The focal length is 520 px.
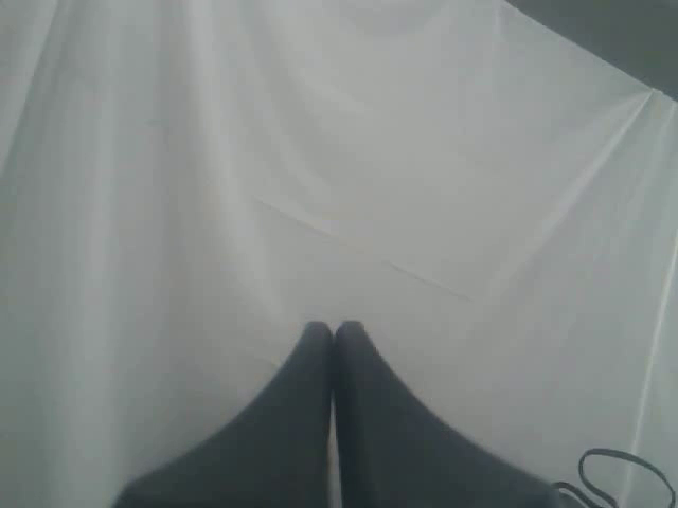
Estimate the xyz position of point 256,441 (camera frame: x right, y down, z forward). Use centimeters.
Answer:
(-1.0, 2.7, 6.7)

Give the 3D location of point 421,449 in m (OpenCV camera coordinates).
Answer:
(0.011, 0.028, 0.066)

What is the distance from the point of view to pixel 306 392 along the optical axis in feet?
0.274

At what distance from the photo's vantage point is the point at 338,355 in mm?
99

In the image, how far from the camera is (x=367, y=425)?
0.241 ft

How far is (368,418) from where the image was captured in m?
0.076

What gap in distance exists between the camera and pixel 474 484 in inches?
2.22

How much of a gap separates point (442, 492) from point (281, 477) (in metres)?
0.017

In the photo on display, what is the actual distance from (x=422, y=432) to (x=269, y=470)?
0.023 metres

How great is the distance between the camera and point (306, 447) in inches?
2.61

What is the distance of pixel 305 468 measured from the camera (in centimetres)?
6.0

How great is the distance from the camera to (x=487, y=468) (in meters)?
0.061

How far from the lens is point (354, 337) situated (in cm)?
10.9

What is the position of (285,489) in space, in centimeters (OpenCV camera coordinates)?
(-0.5, 2.7, 5.4)

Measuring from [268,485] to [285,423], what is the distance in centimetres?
1.9
